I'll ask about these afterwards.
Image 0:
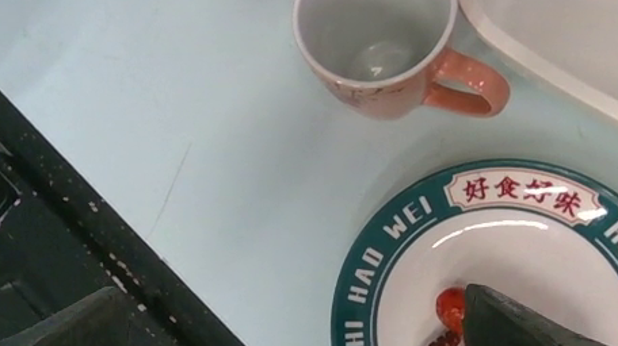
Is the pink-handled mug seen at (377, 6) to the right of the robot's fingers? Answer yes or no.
yes
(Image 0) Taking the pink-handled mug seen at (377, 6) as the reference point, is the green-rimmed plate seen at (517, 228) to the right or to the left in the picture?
right
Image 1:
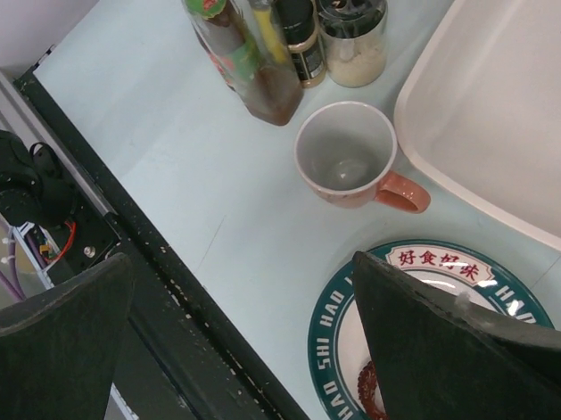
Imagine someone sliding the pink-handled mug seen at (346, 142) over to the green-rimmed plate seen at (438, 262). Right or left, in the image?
right
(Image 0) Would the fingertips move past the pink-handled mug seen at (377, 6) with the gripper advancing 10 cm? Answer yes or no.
no
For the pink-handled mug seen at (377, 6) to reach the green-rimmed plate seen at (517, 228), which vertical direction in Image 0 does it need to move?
down
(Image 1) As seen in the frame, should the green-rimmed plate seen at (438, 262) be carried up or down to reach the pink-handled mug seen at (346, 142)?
up
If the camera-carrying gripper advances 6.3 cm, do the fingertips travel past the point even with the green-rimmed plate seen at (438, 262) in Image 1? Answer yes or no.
no
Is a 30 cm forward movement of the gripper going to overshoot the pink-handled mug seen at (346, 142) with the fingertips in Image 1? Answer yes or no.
yes
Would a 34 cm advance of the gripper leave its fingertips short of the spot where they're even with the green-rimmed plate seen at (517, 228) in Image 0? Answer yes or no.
no
